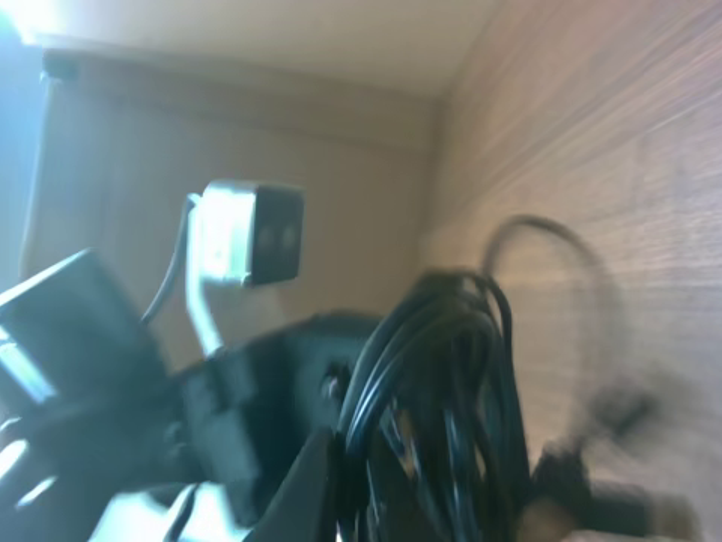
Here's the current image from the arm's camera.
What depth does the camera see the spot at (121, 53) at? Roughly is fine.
about 91cm
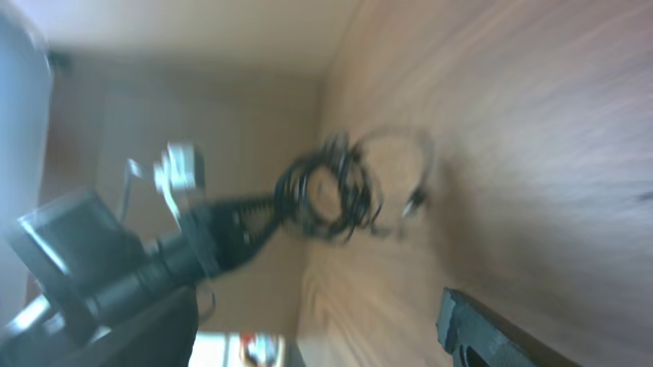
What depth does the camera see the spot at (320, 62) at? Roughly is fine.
about 91cm
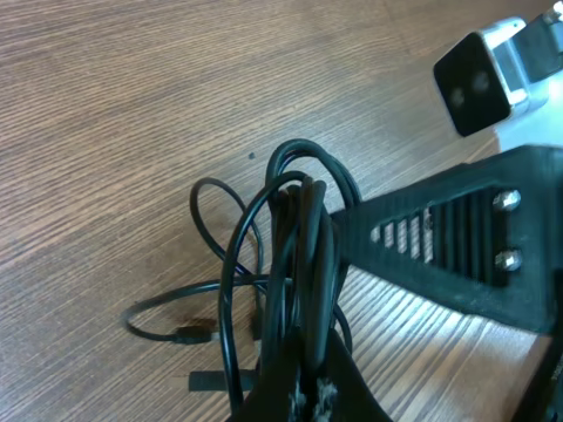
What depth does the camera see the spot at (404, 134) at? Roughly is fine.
about 36cm
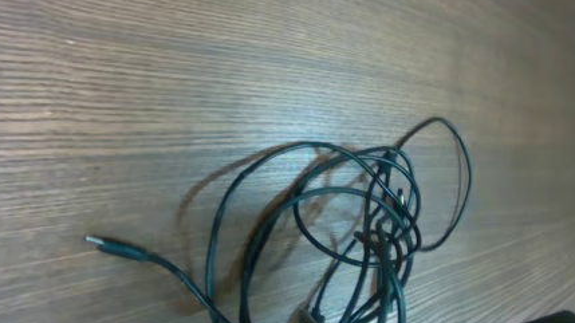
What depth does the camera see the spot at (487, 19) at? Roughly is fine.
about 43cm
